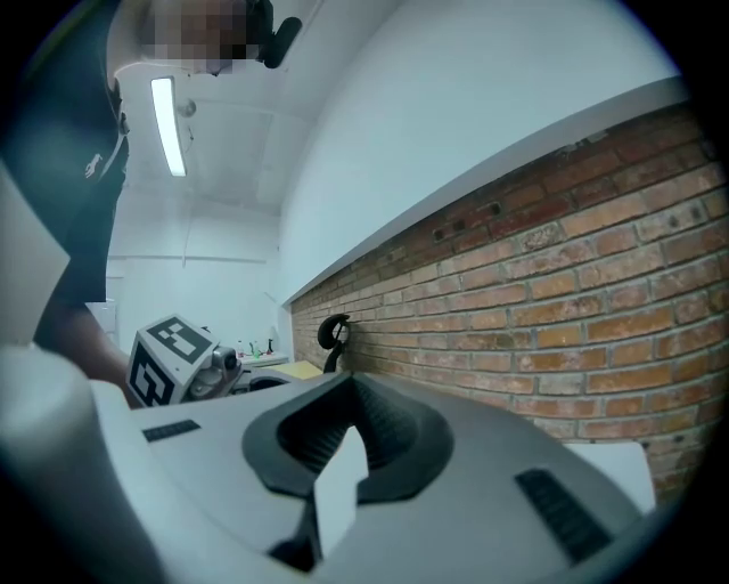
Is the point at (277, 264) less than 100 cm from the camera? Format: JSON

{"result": false}

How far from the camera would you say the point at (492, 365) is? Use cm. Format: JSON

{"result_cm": 37.4}

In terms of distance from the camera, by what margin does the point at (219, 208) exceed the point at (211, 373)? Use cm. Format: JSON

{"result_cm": 183.6}

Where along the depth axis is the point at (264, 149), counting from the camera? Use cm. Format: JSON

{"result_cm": 151.9}

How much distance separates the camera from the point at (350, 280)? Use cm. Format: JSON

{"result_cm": 99.1}

